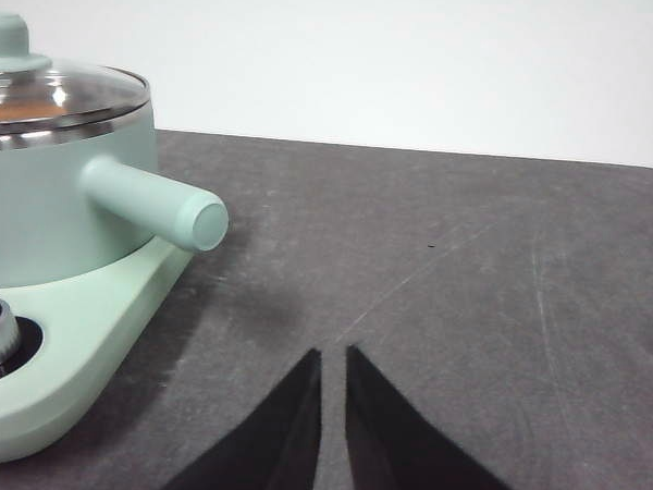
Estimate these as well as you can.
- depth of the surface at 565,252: 18.4 inches
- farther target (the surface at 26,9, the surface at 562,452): the surface at 26,9
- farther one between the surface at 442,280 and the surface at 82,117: the surface at 442,280
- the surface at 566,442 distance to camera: 10.7 inches
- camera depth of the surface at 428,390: 11.9 inches
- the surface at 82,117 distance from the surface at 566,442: 12.5 inches
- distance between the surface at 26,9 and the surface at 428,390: 28.6 inches
